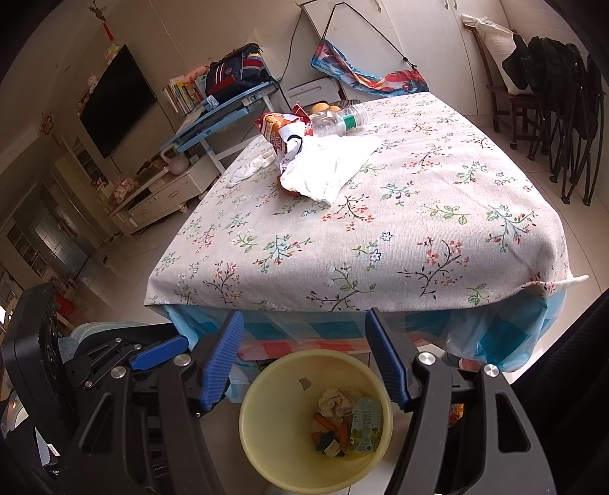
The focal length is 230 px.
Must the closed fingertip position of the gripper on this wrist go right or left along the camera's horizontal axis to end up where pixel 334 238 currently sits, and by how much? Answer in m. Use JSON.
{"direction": "right", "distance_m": 0.024}

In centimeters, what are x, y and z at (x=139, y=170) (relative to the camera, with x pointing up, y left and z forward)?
(81.9, 158.8, 174.0)

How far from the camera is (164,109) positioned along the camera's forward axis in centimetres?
142.0

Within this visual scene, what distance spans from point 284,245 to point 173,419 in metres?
0.181

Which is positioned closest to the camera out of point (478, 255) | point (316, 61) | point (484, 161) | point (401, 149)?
point (478, 255)

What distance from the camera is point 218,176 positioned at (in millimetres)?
1707

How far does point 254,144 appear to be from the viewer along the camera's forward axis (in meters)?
0.553

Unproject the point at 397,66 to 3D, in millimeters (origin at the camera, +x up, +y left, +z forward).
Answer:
(995, -489, 857)

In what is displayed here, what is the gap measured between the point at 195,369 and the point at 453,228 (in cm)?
17.7

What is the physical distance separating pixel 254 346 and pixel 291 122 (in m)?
0.370

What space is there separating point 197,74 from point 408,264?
1815 mm

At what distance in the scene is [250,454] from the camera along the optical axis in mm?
229

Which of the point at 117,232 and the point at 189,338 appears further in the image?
the point at 117,232

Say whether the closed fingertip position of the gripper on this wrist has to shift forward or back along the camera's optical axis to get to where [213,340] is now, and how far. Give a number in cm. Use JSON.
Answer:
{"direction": "back", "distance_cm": 4.1}

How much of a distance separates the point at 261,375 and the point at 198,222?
25.8 cm

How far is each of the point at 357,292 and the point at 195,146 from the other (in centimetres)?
187.3

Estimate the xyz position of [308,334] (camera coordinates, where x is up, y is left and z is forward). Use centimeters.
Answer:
(-10.2, -0.5, 29.2)

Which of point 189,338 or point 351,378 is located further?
point 351,378

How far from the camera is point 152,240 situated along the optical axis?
70.98 inches

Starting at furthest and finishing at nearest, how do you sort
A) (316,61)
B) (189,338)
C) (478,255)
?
(316,61), (189,338), (478,255)

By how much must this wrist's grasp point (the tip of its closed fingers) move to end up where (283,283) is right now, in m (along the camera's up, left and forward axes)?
(0.013, 0.019, 0.072)

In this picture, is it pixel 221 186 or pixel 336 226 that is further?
pixel 221 186

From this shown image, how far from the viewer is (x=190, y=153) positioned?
1605 millimetres

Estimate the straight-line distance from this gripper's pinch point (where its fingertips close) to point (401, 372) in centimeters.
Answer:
6.9

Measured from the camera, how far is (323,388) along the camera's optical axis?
0.425 meters

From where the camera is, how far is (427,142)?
249 mm

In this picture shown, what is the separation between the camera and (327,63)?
0.906 meters
